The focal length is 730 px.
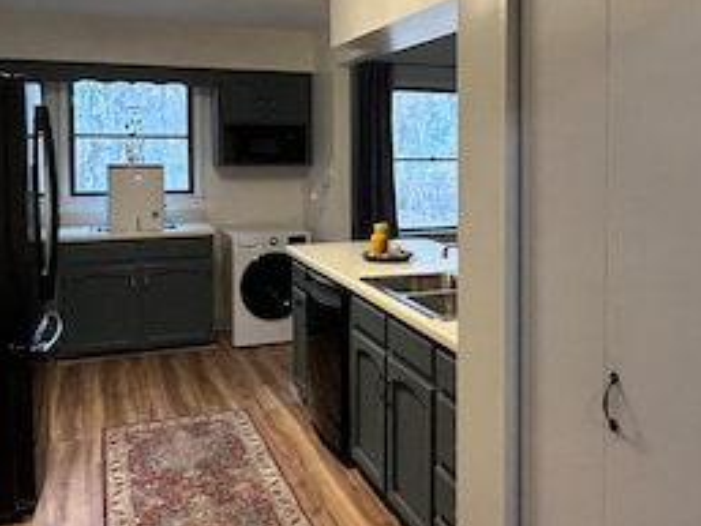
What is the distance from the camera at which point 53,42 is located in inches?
201

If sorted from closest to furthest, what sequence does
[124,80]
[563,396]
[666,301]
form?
[666,301], [563,396], [124,80]

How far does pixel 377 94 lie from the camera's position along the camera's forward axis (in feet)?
18.1

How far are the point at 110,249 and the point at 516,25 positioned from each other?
14.0 ft

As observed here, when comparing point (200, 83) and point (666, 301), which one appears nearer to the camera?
point (666, 301)

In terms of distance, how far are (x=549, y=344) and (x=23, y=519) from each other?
8.28 feet

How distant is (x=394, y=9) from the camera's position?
341cm

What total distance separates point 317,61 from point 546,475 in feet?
15.2

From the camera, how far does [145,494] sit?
3.41 meters

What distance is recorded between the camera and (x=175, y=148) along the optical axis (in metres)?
6.06

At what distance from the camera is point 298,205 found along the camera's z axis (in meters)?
6.35

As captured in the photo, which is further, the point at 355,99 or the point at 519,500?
the point at 355,99

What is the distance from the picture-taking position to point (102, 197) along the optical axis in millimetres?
5890

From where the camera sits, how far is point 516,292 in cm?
177

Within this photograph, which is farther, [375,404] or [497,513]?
[375,404]

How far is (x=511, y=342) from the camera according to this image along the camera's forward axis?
70.8 inches

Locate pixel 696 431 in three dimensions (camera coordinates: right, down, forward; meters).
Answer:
(0.61, 0.29, 1.26)

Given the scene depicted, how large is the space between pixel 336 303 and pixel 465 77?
5.87ft

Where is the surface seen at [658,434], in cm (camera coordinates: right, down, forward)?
(58, 31, 136)

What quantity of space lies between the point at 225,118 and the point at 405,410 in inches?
138

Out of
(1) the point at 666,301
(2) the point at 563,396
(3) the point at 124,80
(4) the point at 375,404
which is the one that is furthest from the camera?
(3) the point at 124,80

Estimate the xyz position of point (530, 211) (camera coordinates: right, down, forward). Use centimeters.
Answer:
(44, -13, 171)

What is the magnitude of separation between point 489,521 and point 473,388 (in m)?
0.34
